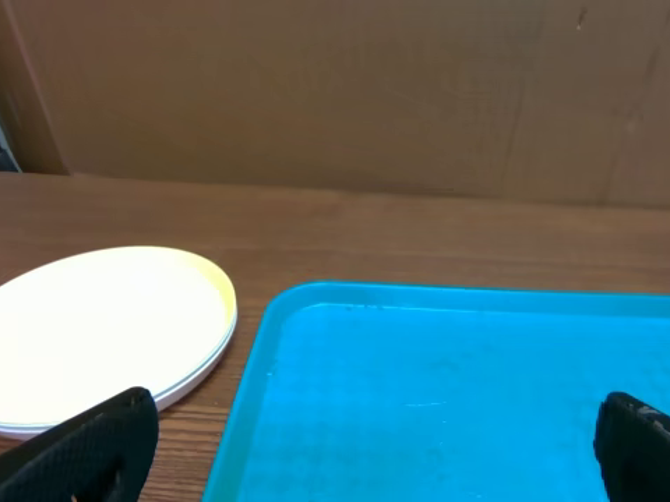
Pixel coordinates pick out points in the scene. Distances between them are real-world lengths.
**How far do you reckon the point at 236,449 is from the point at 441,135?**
44.3 centimetres

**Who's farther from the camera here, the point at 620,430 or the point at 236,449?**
the point at 236,449

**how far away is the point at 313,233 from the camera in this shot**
50.8 centimetres

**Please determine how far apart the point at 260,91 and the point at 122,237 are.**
23.9 centimetres

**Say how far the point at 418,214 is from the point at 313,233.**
13.7 centimetres

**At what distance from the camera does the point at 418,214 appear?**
55.4 centimetres

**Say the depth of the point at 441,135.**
56.7 centimetres

